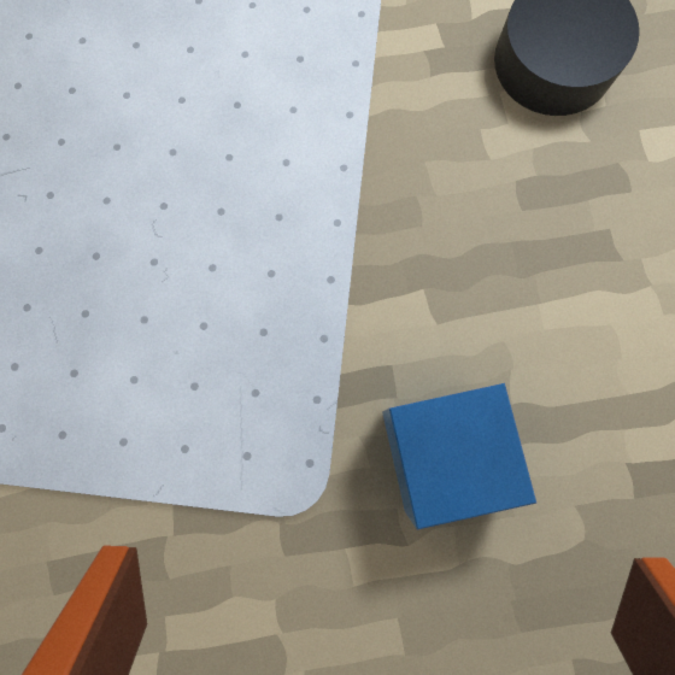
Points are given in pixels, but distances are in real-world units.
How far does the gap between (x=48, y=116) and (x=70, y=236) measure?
0.05m

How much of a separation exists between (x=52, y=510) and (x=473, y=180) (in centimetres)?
20.7

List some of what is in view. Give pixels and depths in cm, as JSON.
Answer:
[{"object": "cube", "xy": [458, 457], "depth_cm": 16.5}, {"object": "cap", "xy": [564, 52], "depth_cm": 20.6}]

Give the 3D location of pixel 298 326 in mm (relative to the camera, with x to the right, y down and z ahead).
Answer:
(-15, -4, 209)

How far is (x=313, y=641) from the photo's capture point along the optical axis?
0.630ft

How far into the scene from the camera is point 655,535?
0.20 m

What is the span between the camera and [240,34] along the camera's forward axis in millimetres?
230

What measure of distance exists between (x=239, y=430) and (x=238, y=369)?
2.3 centimetres

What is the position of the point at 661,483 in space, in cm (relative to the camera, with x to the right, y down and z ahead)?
(11.9, 5.4, 19.8)

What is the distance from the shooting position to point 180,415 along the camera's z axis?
0.670 feet

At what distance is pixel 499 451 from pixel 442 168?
0.386ft

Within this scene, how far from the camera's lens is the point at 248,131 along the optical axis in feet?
0.73

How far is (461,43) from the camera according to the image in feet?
0.75

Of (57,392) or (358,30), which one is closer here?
(57,392)

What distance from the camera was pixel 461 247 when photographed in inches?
8.45

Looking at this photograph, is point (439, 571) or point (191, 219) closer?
point (439, 571)

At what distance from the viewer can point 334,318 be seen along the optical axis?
8.23 inches
